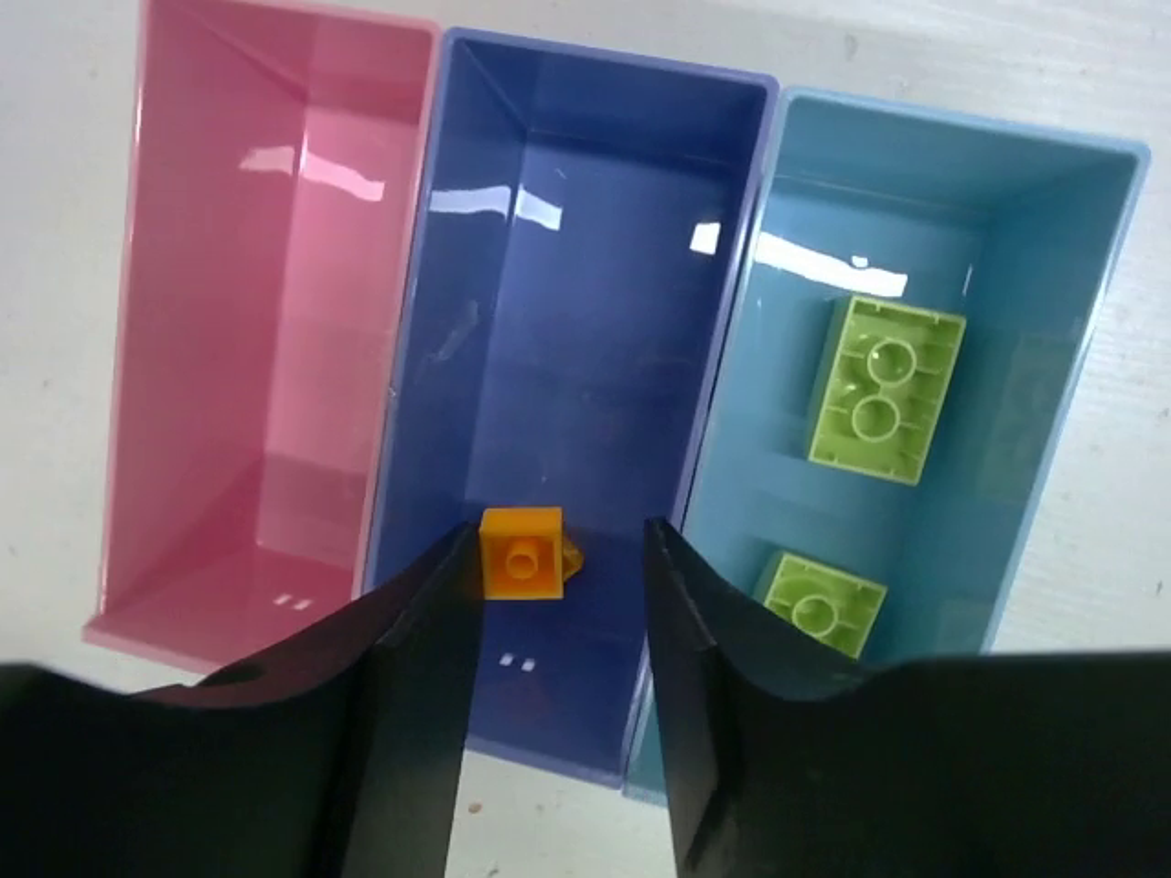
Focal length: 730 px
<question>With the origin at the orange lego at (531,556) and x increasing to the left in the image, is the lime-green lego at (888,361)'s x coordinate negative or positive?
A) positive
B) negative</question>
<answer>B) negative</answer>
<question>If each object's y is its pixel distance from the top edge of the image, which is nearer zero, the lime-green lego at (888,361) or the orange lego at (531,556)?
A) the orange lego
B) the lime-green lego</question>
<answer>B) the lime-green lego</answer>
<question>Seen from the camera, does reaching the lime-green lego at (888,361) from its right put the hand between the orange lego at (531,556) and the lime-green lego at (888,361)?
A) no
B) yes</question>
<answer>A) no</answer>
